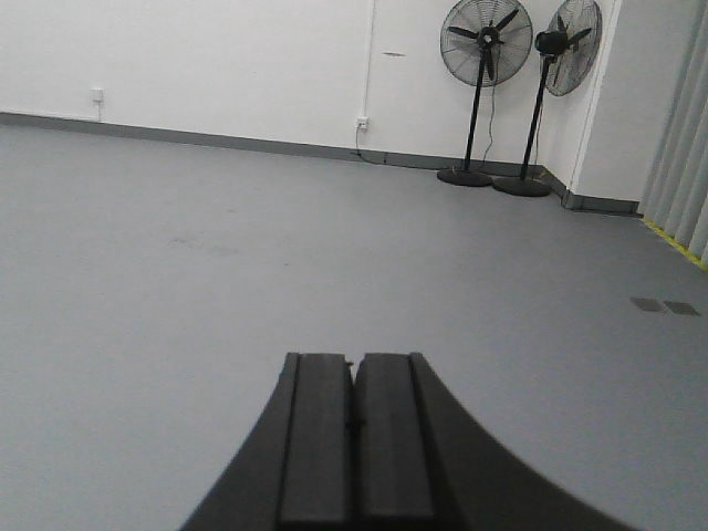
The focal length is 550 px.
**Is pixel (79, 20) located more distant from the camera compared to pixel (292, 471)?**
Yep

**Distance of pixel (274, 178) relative to pixel (552, 322)?**
1.99 metres

**Please report the distance between the lens and pixel (531, 214).**
3.16 metres

**What is the distance between pixel (79, 20) and pixel (292, 471), measured point to point?**
4.32 metres

**does pixel (129, 34) sit further than 2 metres away from the lens**
Yep

**How far is pixel (552, 322) from me, looking through this camera?**
2.02 metres

**Tell me the distance from the viewpoint to pixel (274, 178).**
3.43 metres

